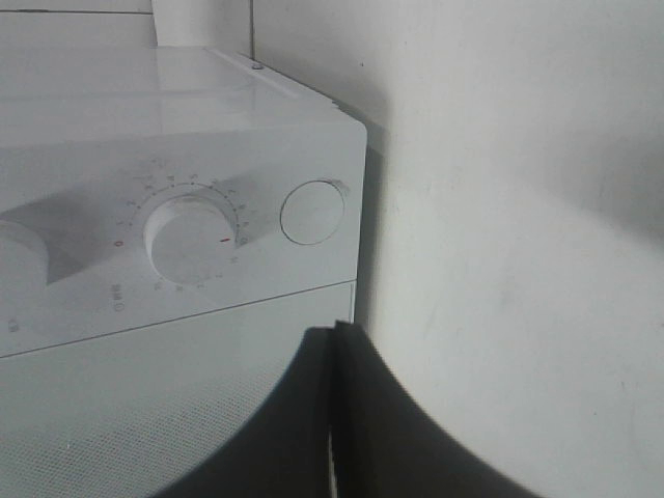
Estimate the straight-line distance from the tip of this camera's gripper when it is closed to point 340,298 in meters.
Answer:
0.18

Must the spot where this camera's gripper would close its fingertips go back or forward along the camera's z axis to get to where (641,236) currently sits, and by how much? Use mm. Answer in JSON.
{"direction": "forward", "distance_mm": 33}

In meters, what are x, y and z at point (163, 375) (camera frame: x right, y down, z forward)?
(-0.087, 0.075, 0.268)

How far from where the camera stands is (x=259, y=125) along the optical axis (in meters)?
0.24

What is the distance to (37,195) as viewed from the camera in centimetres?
20.9

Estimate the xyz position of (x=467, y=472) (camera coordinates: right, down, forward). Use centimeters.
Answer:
(1.7, 3.0, 6.4)

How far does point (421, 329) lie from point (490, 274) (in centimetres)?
6.5

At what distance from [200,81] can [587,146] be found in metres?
0.25

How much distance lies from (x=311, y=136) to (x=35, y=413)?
185mm

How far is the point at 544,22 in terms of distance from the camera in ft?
0.58

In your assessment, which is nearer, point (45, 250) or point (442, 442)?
point (442, 442)

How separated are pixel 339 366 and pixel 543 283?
0.396 feet

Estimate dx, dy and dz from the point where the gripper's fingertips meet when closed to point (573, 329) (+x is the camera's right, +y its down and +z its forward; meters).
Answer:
(0.083, 0.004, 0.060)

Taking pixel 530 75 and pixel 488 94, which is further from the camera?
pixel 488 94

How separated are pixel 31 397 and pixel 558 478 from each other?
23.0cm

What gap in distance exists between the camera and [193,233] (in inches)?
8.84

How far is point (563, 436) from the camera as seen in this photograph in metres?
0.19

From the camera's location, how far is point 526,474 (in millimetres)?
210

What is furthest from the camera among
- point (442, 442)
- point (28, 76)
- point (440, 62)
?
point (28, 76)

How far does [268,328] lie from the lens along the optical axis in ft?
0.93

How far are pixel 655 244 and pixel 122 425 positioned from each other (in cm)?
25.4

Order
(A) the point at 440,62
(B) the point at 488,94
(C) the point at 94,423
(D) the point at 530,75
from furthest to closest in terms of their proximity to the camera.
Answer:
1. (C) the point at 94,423
2. (A) the point at 440,62
3. (B) the point at 488,94
4. (D) the point at 530,75

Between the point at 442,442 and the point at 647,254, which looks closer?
the point at 442,442

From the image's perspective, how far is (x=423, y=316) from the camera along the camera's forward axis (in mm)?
265

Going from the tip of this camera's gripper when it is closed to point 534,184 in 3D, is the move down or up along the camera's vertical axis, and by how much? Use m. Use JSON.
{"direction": "up", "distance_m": 0.047}

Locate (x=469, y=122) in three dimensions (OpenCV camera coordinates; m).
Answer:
(0.057, -0.044, 0.216)

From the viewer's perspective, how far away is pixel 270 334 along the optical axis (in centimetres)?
28.7
